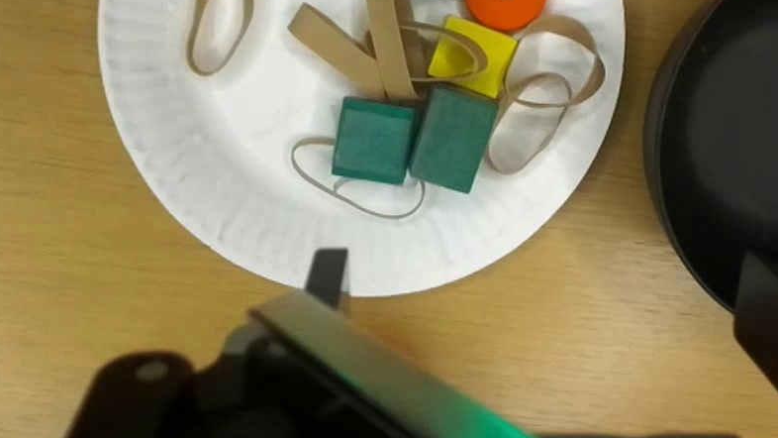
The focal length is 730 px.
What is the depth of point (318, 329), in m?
0.116
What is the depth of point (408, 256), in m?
0.342
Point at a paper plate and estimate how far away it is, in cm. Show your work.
Position in the image: (211, 130)
Endpoints: (100, 54), (623, 54)
Size in the image = 623 - 100 = 523 px
Real size: about 22.9 cm
Depth = focal length * real size / size in the image = 730 * 22.9 / 523 = 32.0 cm
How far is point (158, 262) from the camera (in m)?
0.350
